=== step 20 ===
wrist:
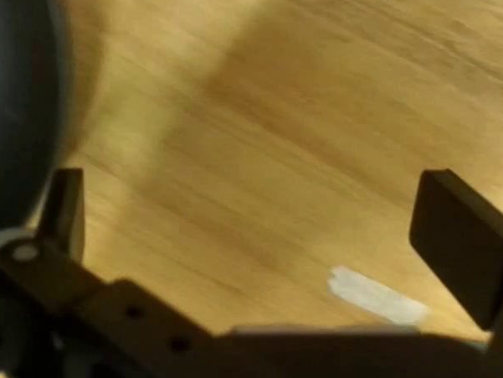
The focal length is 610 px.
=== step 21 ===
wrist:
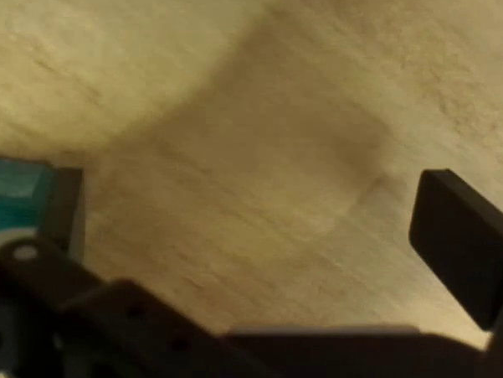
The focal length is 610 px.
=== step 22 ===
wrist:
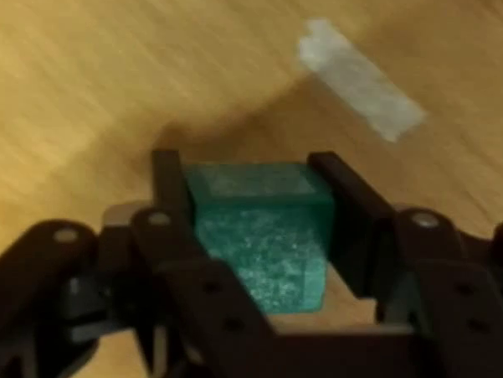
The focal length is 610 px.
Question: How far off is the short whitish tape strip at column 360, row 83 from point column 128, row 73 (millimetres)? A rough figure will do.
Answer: 68 mm

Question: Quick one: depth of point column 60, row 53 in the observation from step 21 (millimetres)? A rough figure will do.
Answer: 147 mm

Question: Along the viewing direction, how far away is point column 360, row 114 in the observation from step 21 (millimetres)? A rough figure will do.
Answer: 168 mm

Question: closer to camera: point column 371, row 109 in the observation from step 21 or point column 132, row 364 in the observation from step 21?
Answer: Point column 132, row 364 in the observation from step 21

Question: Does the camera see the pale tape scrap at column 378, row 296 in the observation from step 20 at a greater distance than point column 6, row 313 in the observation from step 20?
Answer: Yes

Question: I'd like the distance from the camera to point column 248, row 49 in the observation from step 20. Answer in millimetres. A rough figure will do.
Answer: 230 mm

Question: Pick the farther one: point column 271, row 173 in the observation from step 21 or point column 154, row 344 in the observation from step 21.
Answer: Point column 271, row 173 in the observation from step 21

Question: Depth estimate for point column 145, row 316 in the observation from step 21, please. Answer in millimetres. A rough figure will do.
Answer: 89 mm

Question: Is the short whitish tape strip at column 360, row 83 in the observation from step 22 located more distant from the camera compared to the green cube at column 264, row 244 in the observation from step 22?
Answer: Yes

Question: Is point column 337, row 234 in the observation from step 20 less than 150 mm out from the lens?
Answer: No

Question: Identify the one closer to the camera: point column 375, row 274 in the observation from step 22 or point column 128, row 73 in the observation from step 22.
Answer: Point column 375, row 274 in the observation from step 22

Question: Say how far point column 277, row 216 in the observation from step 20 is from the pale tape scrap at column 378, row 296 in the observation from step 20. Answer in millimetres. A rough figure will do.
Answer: 53 mm

